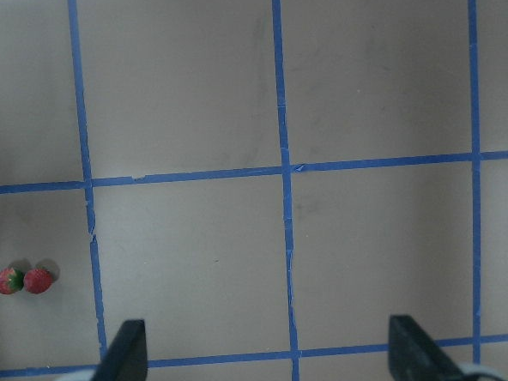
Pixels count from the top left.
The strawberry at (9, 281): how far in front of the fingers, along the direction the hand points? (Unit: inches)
11.8

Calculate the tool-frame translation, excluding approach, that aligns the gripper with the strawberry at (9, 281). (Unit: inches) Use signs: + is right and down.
(-11.1, 3.5)

